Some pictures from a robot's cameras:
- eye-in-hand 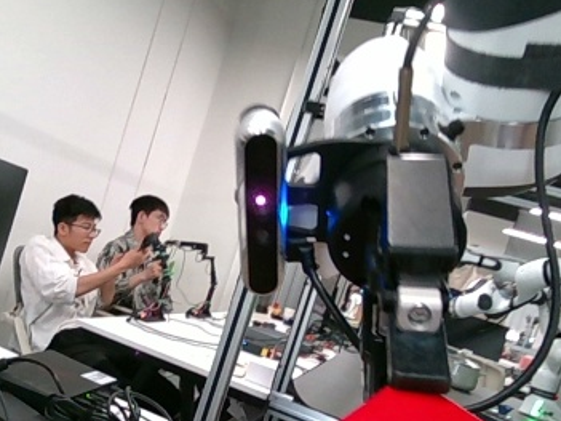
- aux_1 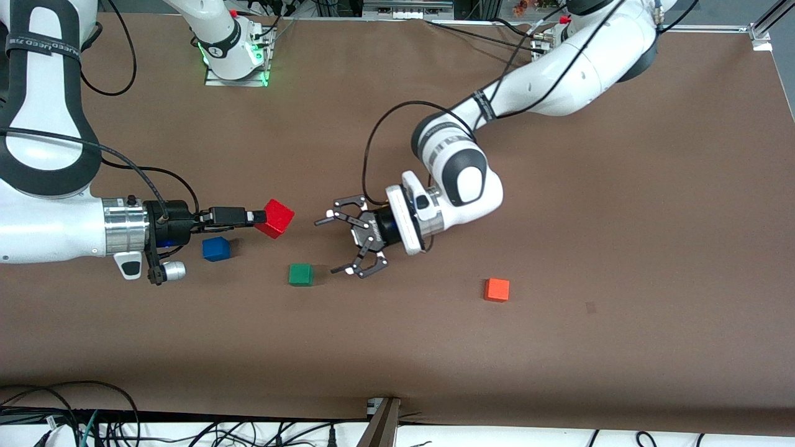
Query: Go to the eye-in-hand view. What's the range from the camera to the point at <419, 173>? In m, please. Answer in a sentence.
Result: The point at <419, 173> appears at a camera distance of 0.35 meters.
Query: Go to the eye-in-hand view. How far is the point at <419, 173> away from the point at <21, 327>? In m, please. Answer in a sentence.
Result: The point at <21, 327> lies at a distance from the point at <419, 173> of about 2.63 meters.
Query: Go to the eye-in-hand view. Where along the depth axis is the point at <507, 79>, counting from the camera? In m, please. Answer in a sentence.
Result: The camera sees the point at <507, 79> at a depth of 0.42 meters.
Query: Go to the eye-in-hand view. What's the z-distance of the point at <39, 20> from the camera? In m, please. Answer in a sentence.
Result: The camera sees the point at <39, 20> at a depth of 3.18 meters.
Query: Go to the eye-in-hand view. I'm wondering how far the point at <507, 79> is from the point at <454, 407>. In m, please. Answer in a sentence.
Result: From the point at <454, 407> to the point at <507, 79> it is 0.23 meters.
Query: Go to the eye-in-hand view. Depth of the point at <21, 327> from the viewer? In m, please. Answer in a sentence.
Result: The distance between the camera and the point at <21, 327> comes out to 2.61 meters.
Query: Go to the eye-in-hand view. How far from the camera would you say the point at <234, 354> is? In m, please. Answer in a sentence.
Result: The point at <234, 354> lies at roughly 1.28 meters from the camera.
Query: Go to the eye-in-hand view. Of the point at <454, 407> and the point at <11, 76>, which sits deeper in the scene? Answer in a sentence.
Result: Of the two, the point at <454, 407> and the point at <11, 76>, the farther is the point at <11, 76>.
